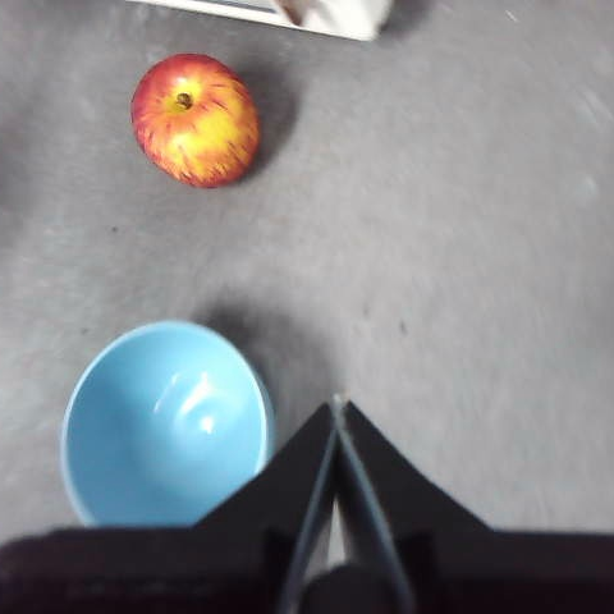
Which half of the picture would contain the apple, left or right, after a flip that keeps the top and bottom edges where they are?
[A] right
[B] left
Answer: A
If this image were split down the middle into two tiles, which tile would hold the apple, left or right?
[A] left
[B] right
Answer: A
